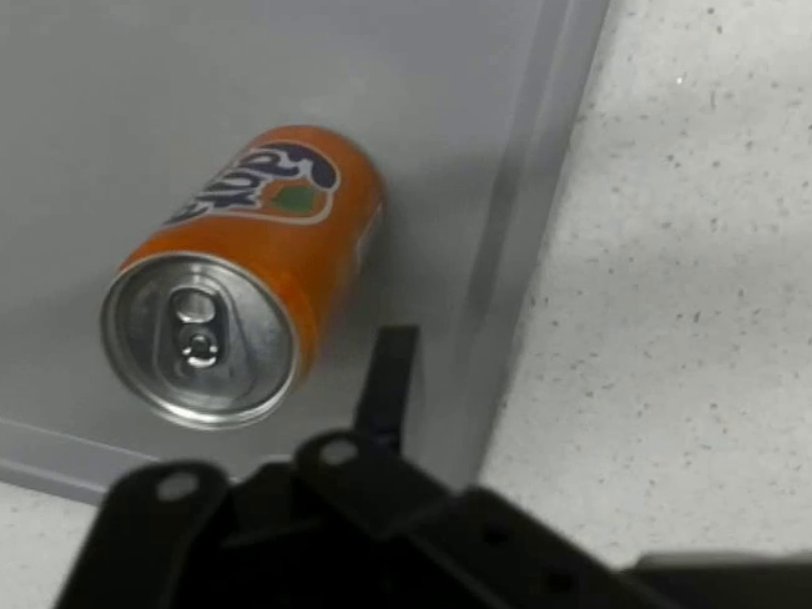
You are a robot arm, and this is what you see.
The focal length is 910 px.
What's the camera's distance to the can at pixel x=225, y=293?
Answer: Looks like 232 mm.
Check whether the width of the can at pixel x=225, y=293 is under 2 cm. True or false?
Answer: false
